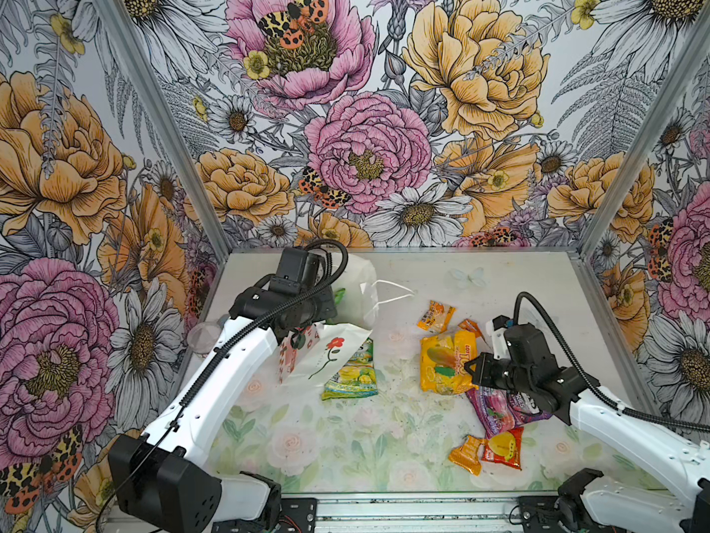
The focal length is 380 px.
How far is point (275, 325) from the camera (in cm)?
51.8
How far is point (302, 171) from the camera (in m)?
1.042
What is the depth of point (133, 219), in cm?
81.8
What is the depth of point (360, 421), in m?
0.879
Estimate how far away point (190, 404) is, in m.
0.434
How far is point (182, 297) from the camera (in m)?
1.028
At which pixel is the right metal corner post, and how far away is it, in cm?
(631, 154), 100.5 cm
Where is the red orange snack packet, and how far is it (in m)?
(505, 446), 0.830 m
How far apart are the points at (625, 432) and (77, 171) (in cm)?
97.5
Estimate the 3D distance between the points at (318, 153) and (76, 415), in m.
0.763
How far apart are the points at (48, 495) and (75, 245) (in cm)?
41.8
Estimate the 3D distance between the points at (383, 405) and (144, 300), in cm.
60.1
